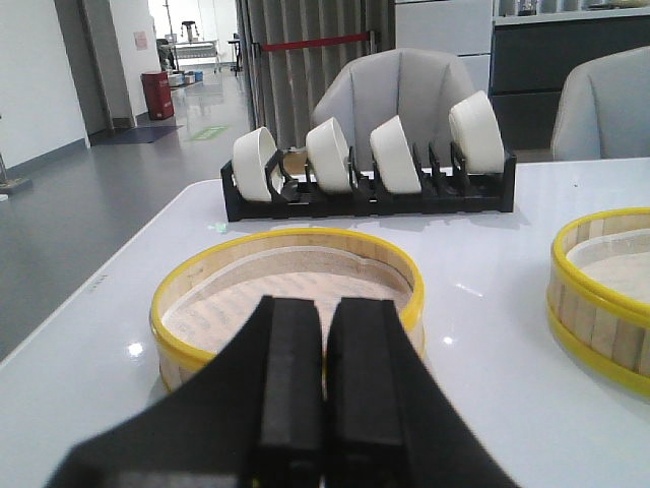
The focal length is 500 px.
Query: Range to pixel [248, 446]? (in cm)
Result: 6.7 cm
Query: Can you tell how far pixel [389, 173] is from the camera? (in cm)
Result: 67.7 cm
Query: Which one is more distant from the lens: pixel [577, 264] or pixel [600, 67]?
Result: pixel [600, 67]
